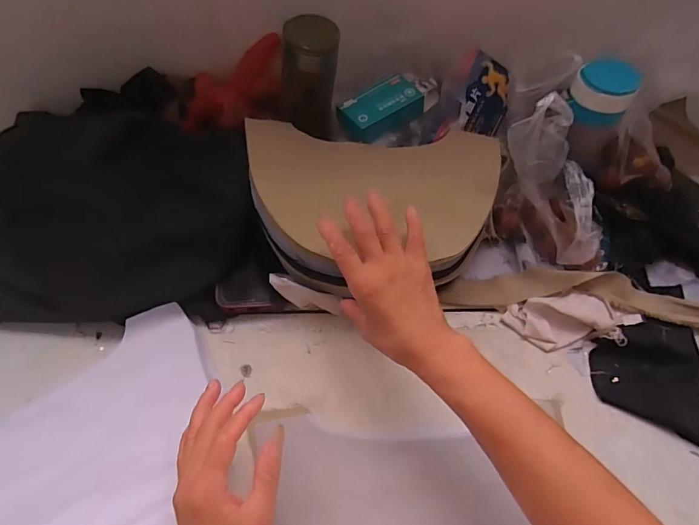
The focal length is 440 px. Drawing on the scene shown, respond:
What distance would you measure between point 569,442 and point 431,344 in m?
0.114

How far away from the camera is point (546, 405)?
445 millimetres

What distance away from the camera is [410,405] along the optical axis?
0.438 metres

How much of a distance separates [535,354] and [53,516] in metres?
0.473

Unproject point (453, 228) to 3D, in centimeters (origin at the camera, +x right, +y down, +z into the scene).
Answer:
(10.5, -3.4, 44.5)

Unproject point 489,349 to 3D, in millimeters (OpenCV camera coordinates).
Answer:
(153, 95, 480)

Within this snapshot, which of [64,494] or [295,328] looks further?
[295,328]

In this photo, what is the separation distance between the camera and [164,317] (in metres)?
0.451

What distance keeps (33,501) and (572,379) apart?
0.513 m

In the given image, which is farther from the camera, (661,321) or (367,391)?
(661,321)

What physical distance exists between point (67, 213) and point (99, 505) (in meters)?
0.308

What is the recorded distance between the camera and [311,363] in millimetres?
461

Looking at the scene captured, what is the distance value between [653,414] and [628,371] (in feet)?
0.147

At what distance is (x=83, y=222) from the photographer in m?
0.496

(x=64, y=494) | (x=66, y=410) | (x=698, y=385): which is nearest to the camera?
(x=64, y=494)

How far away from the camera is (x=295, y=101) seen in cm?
53.1

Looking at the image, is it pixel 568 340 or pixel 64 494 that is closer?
pixel 64 494

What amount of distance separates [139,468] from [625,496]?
372 millimetres

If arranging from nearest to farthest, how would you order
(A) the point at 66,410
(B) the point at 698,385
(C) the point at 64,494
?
1. (C) the point at 64,494
2. (A) the point at 66,410
3. (B) the point at 698,385

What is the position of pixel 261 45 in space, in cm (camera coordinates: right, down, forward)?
(-11.5, -28.5, 57.7)

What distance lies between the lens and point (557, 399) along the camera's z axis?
44.9 centimetres

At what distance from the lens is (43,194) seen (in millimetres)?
491

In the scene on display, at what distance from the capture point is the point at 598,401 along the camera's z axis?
45.0cm
